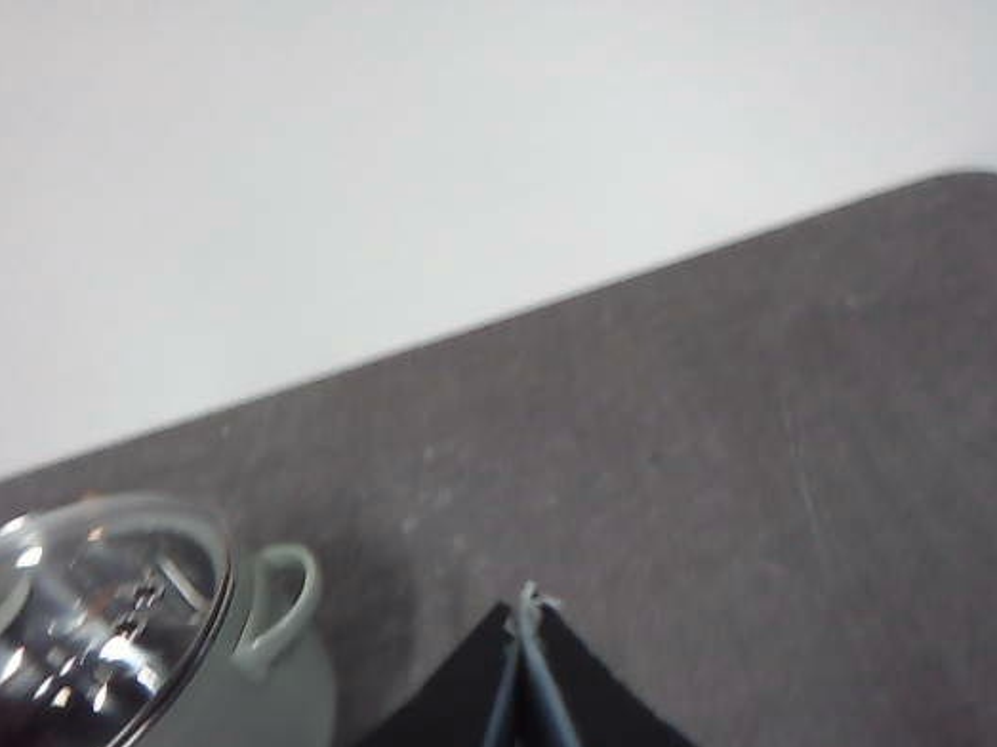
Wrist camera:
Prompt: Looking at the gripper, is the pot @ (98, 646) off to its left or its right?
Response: left

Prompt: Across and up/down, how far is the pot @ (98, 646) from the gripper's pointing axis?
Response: left 9.5 in and down 8.0 in

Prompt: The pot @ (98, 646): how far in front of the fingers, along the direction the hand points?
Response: about 12.1 in

